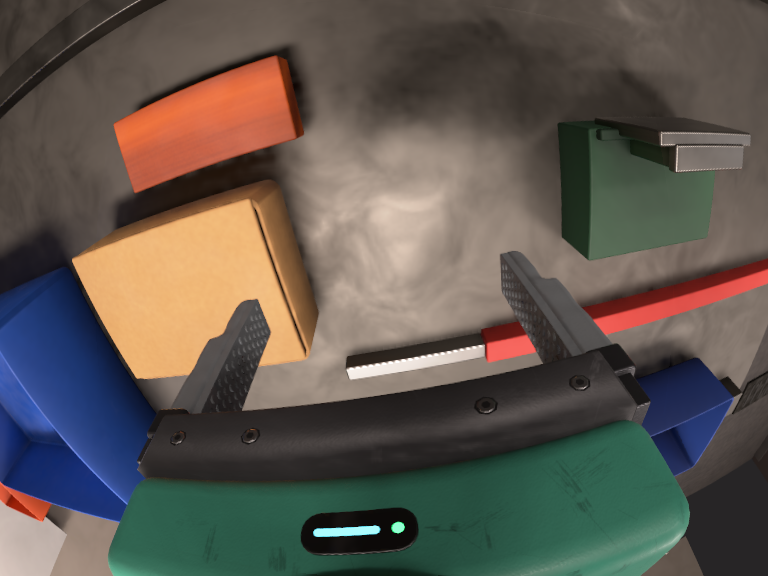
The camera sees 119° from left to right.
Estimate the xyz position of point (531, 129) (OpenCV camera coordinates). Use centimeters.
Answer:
(11.3, -12.2, 25.0)

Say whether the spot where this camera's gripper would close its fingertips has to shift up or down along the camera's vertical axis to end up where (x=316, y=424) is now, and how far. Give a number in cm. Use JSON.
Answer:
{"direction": "down", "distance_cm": 2.6}

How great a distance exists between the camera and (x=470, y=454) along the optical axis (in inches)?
2.38

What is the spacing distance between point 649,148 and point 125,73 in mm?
394

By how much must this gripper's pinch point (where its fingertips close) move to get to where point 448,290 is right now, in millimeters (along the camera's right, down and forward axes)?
(58, -1, 151)

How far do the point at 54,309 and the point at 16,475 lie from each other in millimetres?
503

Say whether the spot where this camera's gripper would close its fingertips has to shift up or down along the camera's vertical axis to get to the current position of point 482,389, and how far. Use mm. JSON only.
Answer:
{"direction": "down", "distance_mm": 18}

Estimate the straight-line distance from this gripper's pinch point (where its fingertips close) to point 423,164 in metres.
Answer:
0.141

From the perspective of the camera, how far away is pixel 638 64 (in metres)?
0.217

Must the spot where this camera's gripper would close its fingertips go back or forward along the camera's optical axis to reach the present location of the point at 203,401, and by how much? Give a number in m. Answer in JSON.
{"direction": "back", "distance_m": 0.060}

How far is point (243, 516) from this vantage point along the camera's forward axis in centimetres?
5.4

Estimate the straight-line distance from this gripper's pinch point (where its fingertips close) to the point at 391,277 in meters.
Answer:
0.145

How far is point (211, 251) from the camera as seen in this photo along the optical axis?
223 millimetres

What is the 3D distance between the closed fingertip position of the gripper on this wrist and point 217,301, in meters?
0.139

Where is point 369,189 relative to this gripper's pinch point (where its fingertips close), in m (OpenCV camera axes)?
(-0.009, -0.078, 0.108)

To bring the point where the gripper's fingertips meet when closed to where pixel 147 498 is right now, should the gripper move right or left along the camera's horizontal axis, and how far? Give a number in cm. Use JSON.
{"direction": "left", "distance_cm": 4.8}

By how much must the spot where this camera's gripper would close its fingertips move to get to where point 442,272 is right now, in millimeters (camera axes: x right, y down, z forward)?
(51, -16, 143)

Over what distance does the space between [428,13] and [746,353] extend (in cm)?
66.3

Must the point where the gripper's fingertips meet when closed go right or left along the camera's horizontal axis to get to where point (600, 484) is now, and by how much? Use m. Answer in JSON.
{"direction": "right", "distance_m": 0.037}

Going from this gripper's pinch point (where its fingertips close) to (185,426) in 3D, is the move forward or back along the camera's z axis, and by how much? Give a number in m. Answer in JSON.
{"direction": "back", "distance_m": 0.087}
